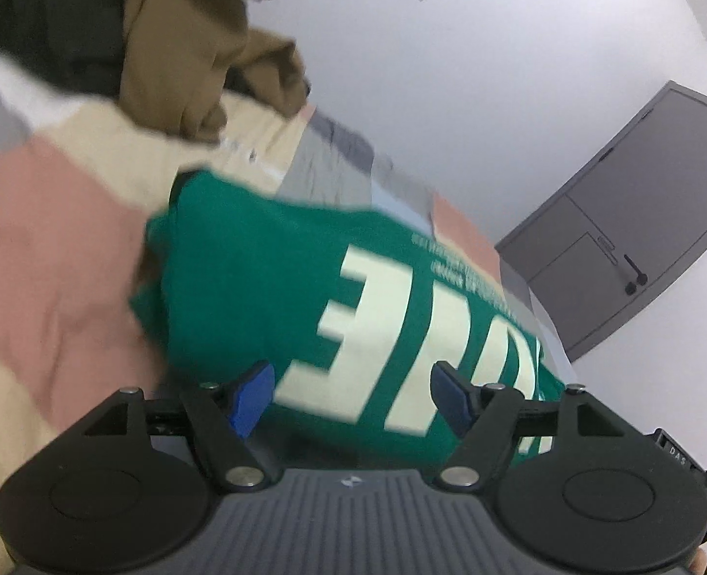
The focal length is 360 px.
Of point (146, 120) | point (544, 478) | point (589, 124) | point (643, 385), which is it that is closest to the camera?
point (544, 478)

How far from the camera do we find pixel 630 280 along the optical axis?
1.219 metres

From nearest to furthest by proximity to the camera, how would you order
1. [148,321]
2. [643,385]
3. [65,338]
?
[65,338] < [148,321] < [643,385]

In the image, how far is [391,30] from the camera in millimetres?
1283

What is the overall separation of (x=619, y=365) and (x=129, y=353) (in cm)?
147.2

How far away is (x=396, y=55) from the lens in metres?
1.363

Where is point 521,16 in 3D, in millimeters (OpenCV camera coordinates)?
(758, -1219, 1189)

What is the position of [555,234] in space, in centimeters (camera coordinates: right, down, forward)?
(109.3, -28.4, 176.0)

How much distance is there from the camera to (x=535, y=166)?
172.1cm

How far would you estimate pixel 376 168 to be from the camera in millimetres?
732

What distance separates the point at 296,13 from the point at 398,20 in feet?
1.423

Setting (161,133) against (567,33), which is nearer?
(161,133)

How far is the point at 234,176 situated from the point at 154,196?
0.432 feet

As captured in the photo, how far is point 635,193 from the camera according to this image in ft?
4.413

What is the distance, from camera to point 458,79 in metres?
1.430

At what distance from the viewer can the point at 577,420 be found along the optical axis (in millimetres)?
80

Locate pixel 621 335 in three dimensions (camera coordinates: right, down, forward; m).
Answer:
(1.046, 0.190, 1.144)

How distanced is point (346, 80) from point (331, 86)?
73mm

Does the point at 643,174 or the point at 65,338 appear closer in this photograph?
the point at 65,338

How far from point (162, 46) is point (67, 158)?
0.618ft

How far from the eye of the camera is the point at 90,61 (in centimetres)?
25.5

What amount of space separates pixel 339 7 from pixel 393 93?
0.473m

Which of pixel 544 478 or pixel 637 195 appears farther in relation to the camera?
pixel 637 195
